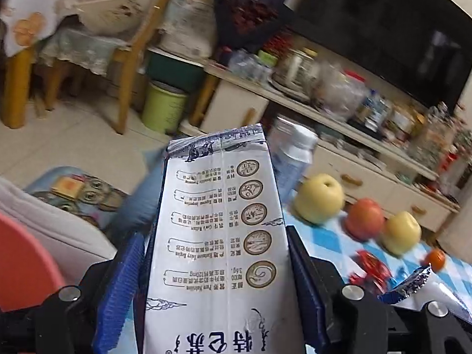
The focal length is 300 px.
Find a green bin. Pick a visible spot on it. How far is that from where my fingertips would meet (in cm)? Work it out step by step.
Where the fingertips would meet: at (211, 237), depth ≈ 13.1 cm
Green bin: at (163, 105), depth ≈ 153.1 cm
Forward = object depth - fingertip depth = 153.1 - 13.1 = 140.0 cm
Right of the fingertips ≈ -24.5 cm
Down from the fingertips ≈ -30.9 cm
Total distance = √(forward² + right² + down²) = √(140.0² + (-24.5)² + (-30.9)²) = 145.4 cm
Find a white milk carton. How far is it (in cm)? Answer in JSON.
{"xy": [221, 280], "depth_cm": 10.0}
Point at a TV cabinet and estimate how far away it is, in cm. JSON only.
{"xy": [339, 132], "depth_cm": 140.9}
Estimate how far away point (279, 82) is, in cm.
141.6
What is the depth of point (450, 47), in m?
1.315
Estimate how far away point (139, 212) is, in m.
0.379
